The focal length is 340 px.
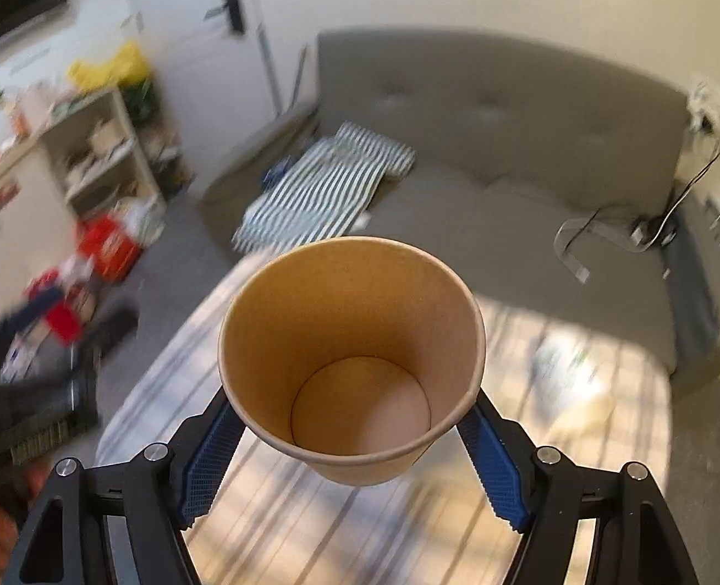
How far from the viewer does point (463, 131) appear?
86.7cm

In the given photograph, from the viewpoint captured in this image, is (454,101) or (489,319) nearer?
(489,319)

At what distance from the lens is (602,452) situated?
23.7cm

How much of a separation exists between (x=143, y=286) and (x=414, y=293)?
1.467 m

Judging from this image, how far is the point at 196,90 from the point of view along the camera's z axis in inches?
53.34

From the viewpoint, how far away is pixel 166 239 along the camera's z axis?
146.6 centimetres

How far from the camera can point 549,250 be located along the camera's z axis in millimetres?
711

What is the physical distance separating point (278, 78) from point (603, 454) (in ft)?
4.830

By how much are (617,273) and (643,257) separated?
14.6 cm

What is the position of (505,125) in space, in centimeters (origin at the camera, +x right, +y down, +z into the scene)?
(40.3, -46.3, 79.6)

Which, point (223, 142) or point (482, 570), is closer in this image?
point (482, 570)

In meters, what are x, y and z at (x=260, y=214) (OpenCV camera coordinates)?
(-0.266, -0.210, 0.865)

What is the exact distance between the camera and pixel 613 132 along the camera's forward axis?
0.638m

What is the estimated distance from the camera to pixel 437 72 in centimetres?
79.5

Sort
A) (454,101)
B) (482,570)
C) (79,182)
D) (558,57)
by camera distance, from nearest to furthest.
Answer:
(482,570)
(558,57)
(454,101)
(79,182)

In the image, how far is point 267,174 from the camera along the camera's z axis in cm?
96.8

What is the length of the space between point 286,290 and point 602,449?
0.323m

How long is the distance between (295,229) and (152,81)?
5.278ft

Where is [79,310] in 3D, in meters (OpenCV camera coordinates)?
(-1.179, 0.073, 1.066)

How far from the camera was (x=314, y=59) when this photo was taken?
1022mm

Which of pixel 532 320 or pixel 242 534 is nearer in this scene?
pixel 242 534

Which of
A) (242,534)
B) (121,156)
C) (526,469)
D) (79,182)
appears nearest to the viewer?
(526,469)

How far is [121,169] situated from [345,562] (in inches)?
77.38
